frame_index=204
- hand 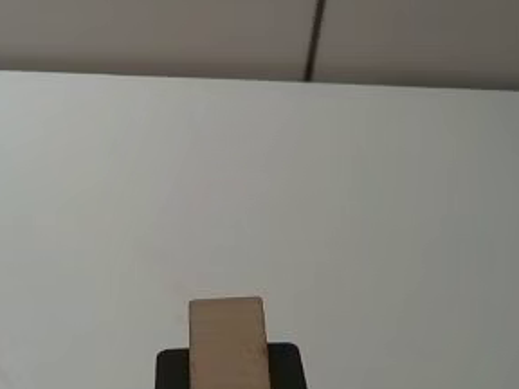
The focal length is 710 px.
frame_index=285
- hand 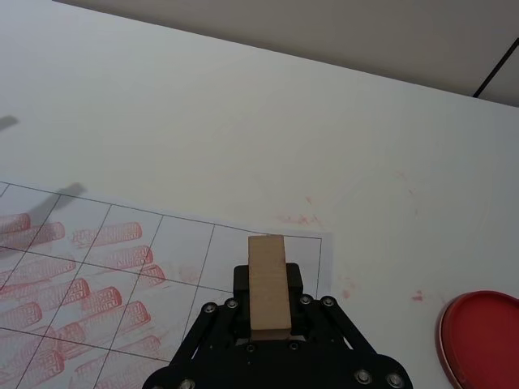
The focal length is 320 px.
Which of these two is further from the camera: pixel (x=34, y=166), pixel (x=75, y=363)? pixel (x=34, y=166)
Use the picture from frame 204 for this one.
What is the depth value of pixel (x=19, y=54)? roughly 40.1 centimetres
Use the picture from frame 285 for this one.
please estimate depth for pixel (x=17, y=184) roughly 20.0 centimetres
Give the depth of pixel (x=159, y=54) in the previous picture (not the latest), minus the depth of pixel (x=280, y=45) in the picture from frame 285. 7.7 centimetres
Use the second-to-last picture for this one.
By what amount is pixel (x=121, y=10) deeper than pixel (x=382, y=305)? roughly 7.3 centimetres
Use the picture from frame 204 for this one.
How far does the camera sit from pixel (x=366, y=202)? roughly 35.5 centimetres
